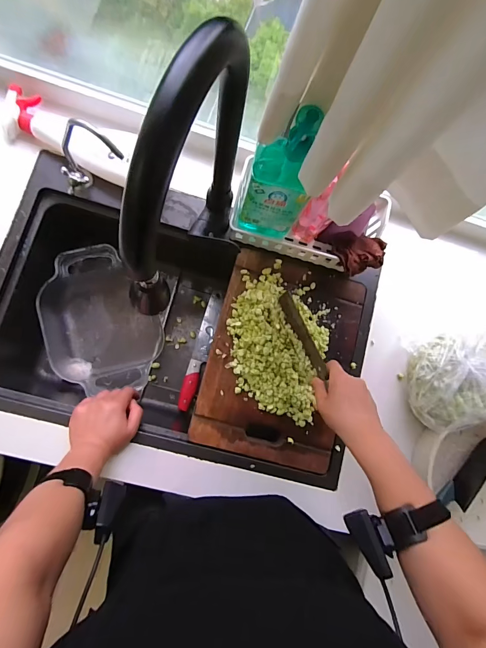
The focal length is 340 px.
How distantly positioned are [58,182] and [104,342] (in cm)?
34.3

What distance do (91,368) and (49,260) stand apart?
0.818 ft

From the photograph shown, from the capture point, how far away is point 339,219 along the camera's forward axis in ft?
1.336

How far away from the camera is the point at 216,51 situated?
0.223 metres

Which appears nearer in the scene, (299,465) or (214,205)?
(214,205)

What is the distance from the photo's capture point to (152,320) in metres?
0.791

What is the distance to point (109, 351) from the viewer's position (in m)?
0.767

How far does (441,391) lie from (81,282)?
0.778 m

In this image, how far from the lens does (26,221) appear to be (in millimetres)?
606

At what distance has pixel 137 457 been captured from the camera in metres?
0.556

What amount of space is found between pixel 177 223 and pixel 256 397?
36.1 centimetres

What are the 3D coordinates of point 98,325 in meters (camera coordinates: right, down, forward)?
(-0.337, 0.004, 0.782)

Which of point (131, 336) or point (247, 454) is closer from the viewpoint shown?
point (247, 454)

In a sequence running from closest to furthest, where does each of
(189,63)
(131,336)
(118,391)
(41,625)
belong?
(189,63)
(41,625)
(118,391)
(131,336)

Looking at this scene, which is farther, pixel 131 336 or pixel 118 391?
pixel 131 336

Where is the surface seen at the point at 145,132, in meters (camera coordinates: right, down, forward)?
(-0.060, -0.118, 0.207)

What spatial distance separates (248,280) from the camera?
2.067 ft

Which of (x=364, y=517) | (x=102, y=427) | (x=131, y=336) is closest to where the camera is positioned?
(x=364, y=517)

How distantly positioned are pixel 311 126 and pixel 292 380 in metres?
0.390

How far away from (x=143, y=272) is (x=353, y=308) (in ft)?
1.563

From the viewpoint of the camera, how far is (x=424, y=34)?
223 mm

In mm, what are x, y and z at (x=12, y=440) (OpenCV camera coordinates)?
(-552, 280, 803)

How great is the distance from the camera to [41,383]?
70.1cm
